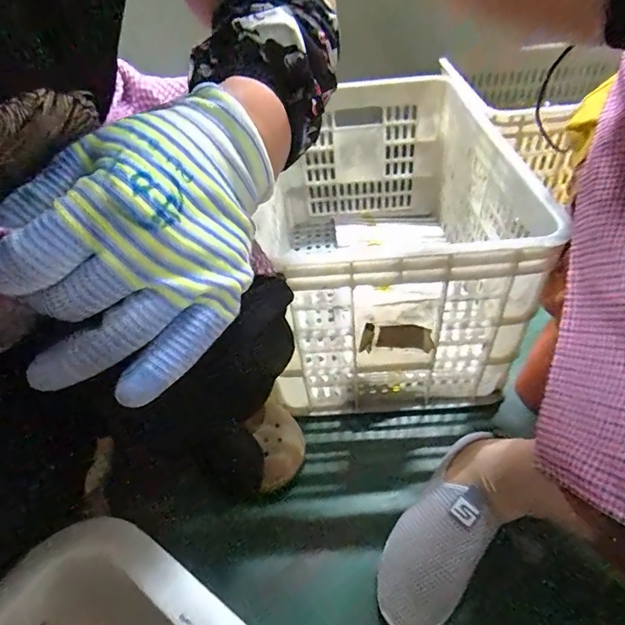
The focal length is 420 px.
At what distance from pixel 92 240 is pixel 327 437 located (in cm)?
48.1

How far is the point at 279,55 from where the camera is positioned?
0.241 m

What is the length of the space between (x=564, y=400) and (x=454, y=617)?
9.52 inches

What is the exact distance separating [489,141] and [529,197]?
0.142 m

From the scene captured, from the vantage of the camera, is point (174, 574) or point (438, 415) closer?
point (174, 574)

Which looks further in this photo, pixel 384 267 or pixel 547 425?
pixel 384 267

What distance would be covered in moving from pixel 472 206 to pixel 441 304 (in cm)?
26.5

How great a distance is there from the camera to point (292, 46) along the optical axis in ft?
0.785

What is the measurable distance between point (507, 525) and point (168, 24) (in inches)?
20.38

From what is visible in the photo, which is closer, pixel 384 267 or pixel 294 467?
pixel 384 267

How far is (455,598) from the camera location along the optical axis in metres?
0.406

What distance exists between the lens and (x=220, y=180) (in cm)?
20.7

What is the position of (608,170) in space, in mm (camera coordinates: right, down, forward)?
(249, -119, 348)

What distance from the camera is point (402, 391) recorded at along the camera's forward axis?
1.944 feet

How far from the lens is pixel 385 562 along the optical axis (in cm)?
45.6

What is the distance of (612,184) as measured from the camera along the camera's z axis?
34.4 cm

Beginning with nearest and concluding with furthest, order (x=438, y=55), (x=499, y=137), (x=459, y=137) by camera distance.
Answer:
(x=499, y=137) < (x=459, y=137) < (x=438, y=55)

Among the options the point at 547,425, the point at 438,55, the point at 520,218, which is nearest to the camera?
the point at 547,425

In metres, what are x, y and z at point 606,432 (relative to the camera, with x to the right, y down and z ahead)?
(0.207, 0.085, 0.292)

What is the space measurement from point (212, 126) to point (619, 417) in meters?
0.320

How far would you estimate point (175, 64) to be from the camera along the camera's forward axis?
332 mm

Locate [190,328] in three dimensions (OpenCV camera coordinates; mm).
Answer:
(-55, 7, 194)

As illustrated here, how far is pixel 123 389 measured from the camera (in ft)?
0.607
